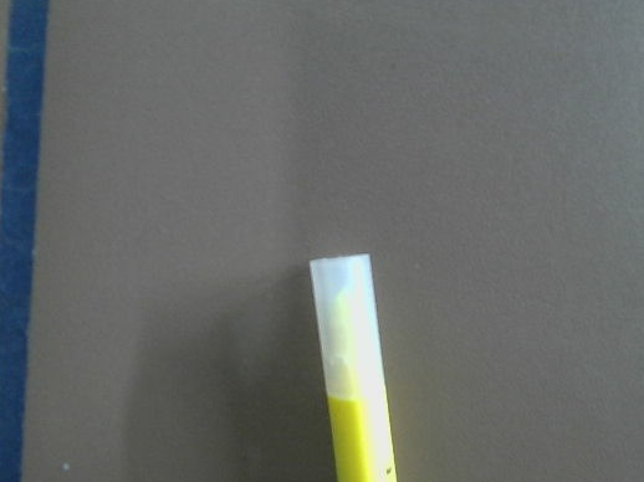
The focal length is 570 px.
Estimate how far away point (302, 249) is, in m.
0.16
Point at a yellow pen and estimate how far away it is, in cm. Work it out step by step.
Location: (341, 278)
Edges: (331, 421), (388, 414)
Apparent size = √((388 − 331)² + (421 − 414)²) = 57 px
Physical size ≈ 1.5 cm
Depth = focal length × physical size ÷ apparent size = 570 × 1.5 ÷ 57 = 15.0 cm
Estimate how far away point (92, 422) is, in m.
0.16
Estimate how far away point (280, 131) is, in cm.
15.4
